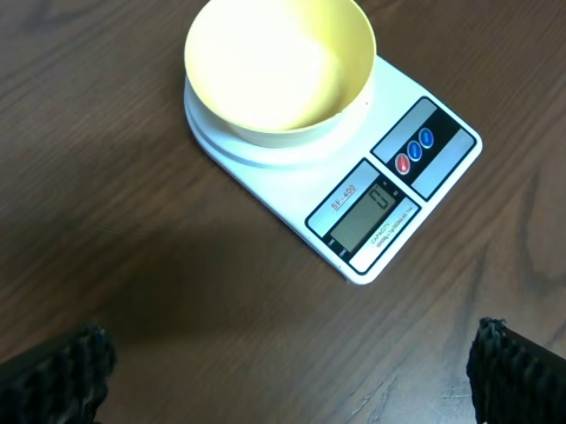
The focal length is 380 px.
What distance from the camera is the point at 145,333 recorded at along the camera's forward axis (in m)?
0.264

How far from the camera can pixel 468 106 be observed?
12.34 inches

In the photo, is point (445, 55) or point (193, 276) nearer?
point (193, 276)

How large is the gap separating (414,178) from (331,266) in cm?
8.8

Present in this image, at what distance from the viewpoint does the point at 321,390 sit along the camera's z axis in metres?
0.248

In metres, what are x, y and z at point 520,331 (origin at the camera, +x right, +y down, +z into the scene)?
(0.163, 0.082, 0.256)

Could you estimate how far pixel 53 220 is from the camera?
29.3 centimetres

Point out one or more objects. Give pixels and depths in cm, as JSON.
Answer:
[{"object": "bowl", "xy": [280, 65], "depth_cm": 28.1}]

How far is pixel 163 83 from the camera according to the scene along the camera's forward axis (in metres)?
0.330

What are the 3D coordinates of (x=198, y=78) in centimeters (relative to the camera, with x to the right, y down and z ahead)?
(-5.2, -8.3, 24.0)

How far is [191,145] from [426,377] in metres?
0.241

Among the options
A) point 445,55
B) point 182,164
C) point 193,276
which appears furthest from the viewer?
point 445,55

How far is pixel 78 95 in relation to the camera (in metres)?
0.329

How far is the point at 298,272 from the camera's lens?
27.4cm

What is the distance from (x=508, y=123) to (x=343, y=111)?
17.7cm

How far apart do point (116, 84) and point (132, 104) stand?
0.027 metres

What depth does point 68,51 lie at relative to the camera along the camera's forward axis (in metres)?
0.345

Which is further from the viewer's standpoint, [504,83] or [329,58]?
[504,83]
